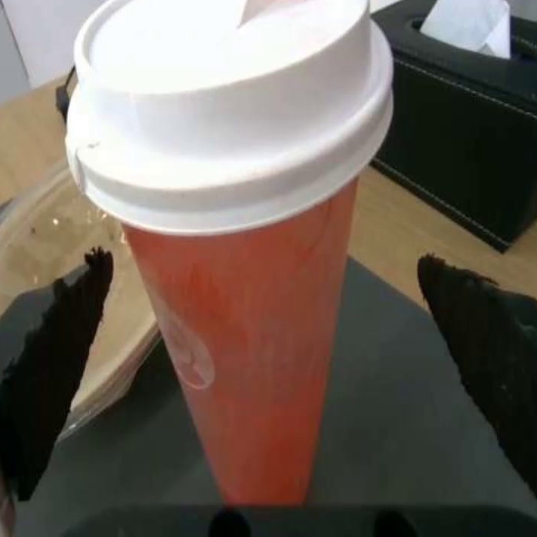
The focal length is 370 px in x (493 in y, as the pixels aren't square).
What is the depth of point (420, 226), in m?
0.330
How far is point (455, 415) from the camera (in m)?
0.226
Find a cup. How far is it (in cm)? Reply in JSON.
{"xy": [225, 168], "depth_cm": 7.2}
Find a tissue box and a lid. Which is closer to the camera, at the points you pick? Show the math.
Tissue box: pixel (492, 135), depth ≈ 28.0 cm
Lid: pixel (215, 122), depth ≈ 7.3 cm
Comparison: 7.3 < 28.0
Closer to the camera: lid
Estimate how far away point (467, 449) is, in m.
0.213
